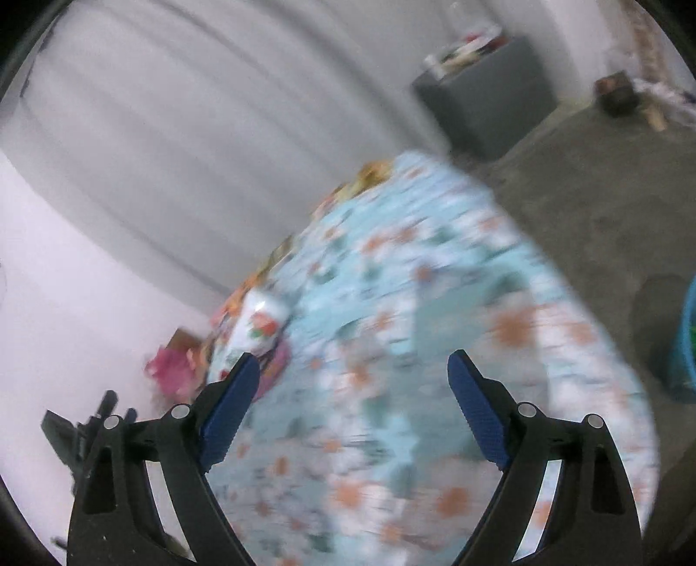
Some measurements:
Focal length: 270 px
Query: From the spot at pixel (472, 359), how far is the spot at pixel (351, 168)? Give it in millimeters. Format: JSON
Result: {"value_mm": 1068}
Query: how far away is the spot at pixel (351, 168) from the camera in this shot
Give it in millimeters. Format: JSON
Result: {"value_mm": 1073}
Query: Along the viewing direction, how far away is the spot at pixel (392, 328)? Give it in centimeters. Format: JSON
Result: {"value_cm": 23.4}
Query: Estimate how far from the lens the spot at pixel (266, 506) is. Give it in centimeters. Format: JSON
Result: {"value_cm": 20.4}
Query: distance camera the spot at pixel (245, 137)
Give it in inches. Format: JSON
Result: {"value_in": 35.1}
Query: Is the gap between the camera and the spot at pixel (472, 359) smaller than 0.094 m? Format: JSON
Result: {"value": false}
